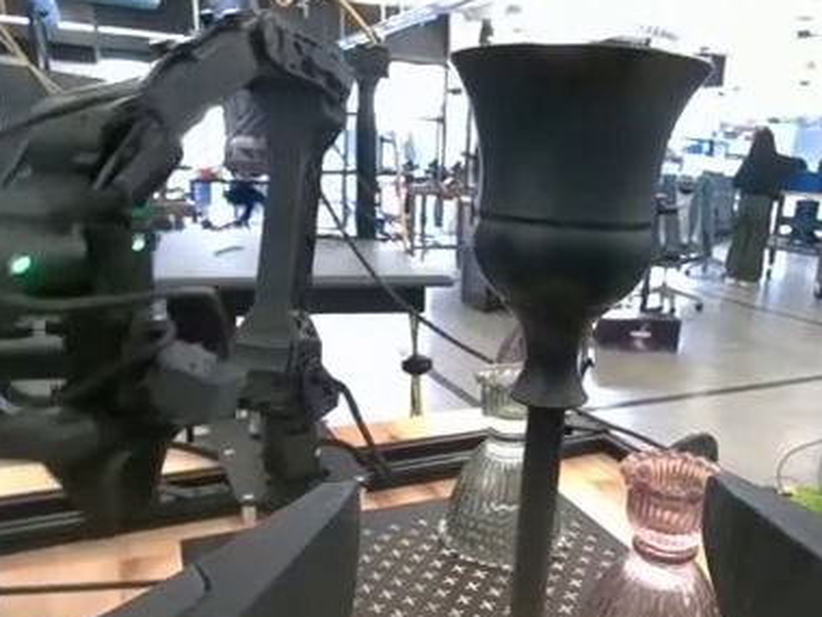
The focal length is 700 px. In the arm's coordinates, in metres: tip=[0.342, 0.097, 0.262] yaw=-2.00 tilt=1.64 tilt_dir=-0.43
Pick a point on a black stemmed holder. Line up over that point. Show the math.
Black stemmed holder: pixel (576, 102)
Spot straight below the gripper: (536, 508)
Error right in the image ≈ -0.001 m
Error up in the image ≈ -0.012 m (measured in the arm's xy plane; from this camera angle, the point appears above the landing spot)
Image right, in the arm's axes = (cos(yaw), sin(yaw)) = (cos(-2.00), sin(-2.00)) = (-0.416, -0.909)
Image up, in the arm's axes = (-sin(yaw), cos(yaw)) = (0.909, -0.416)
Move = error right × image right + error up × image up = -0.001 × (-0.416, -0.909) + (-0.012) × (0.909, -0.416) = (-0.010, 0.006) m
Goal = tip + move = (0.342, 0.097) + (-0.010, 0.006) = (0.332, 0.103) m
Length of the move = √((-0.010)² + 0.006²) = 0.012 m
Lined up before the move (within 0.02 m)? 0.012 < 0.02, so yes
